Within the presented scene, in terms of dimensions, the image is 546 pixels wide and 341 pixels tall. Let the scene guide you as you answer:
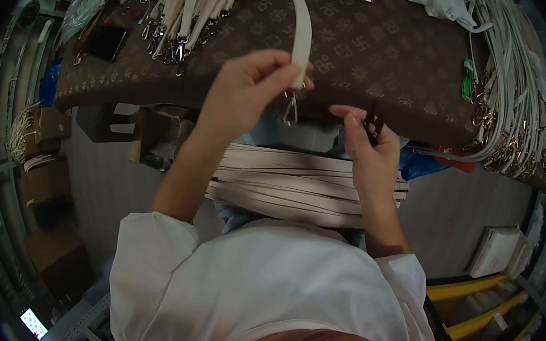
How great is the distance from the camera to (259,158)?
408 millimetres

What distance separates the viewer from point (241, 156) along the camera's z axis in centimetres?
41.8

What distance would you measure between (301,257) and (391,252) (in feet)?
0.502

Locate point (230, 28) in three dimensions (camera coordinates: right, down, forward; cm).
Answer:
(-6.1, -20.2, 23.0)

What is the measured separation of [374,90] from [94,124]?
94.3cm

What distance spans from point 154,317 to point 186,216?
0.167 meters

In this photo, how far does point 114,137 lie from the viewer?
750 millimetres

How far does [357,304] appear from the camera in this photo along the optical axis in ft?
0.582

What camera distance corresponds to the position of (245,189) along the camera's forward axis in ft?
1.262

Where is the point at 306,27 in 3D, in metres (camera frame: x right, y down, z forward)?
(0.032, -0.140, 0.160)

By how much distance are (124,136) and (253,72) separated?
997 millimetres

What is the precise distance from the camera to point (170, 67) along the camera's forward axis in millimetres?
250

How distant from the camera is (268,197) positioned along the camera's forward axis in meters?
0.369

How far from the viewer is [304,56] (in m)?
0.169

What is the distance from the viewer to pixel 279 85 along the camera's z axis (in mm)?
172

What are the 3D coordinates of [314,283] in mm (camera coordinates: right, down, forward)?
(47, 128, 200)

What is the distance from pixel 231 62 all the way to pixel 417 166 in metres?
1.039
